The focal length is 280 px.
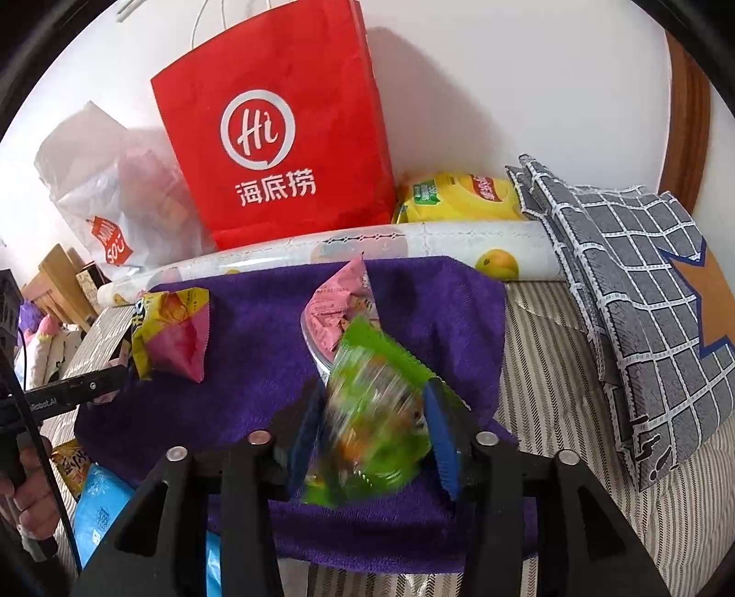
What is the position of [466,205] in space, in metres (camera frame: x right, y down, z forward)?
(0.095, -0.110, 0.264)

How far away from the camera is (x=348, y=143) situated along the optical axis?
21.2 cm

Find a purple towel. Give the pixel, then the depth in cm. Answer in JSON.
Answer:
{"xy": [257, 340], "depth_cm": 22.4}

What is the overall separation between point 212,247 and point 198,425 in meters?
0.26

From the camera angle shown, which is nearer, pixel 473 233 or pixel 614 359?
pixel 614 359

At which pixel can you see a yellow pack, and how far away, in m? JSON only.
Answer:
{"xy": [460, 198], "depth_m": 0.270}

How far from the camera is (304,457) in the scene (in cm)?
7.4

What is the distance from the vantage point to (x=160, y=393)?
193 mm

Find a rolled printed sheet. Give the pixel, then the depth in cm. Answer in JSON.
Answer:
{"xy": [414, 248], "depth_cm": 22.6}

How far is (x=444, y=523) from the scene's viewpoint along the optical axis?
10.5cm

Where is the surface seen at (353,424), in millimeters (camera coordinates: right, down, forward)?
(-7, 40, 95)

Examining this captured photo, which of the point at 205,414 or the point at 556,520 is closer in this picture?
the point at 556,520

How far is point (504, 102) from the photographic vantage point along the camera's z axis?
0.797ft

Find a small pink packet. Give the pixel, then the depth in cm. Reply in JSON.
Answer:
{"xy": [335, 308], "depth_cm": 16.2}

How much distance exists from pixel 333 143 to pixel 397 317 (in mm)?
159

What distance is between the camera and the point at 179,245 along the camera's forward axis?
304 millimetres

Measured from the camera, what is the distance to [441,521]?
0.11 metres

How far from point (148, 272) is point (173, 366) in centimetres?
18.7

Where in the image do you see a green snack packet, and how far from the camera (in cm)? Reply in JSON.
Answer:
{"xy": [372, 409], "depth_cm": 9.8}

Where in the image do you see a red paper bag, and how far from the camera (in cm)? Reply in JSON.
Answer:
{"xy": [275, 133], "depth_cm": 21.0}

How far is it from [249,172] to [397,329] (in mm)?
214

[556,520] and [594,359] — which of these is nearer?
[556,520]

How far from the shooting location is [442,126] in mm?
282
